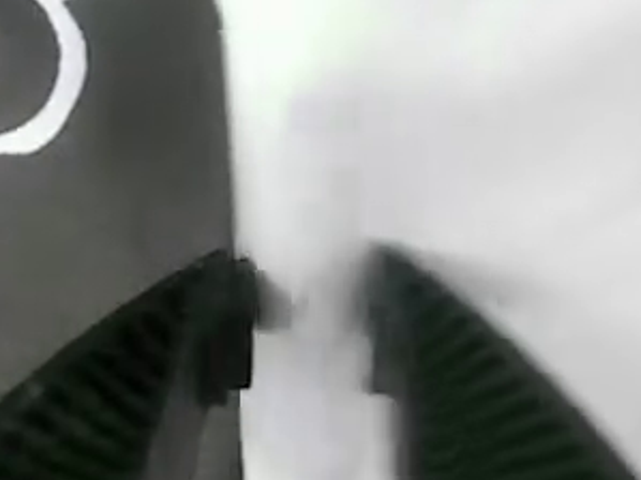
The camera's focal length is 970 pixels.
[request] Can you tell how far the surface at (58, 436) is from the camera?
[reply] 9.9 centimetres
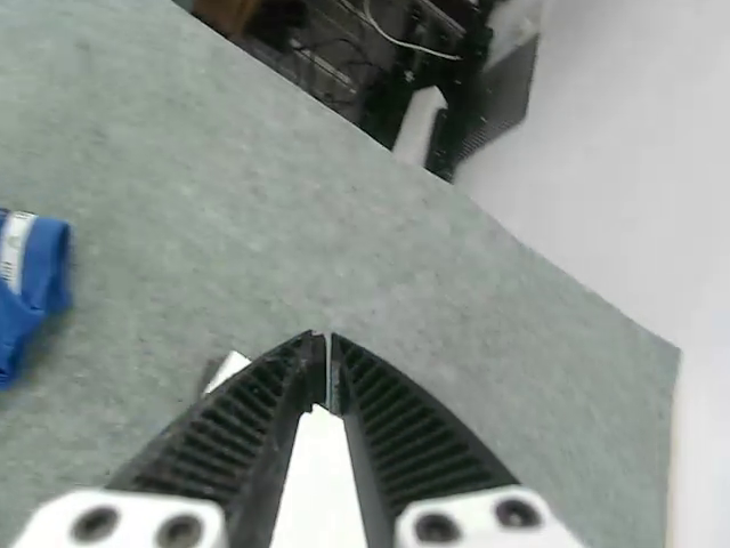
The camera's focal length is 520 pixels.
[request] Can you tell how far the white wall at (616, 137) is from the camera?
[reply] 74.3 centimetres
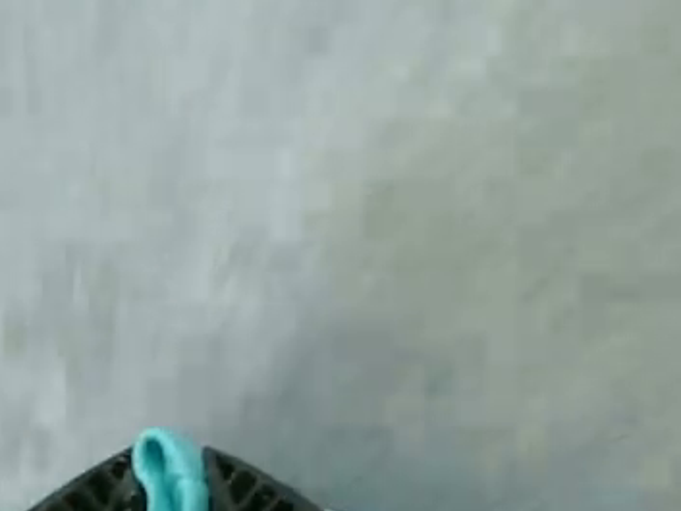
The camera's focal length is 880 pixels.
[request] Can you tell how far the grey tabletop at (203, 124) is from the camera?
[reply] 20.1 centimetres
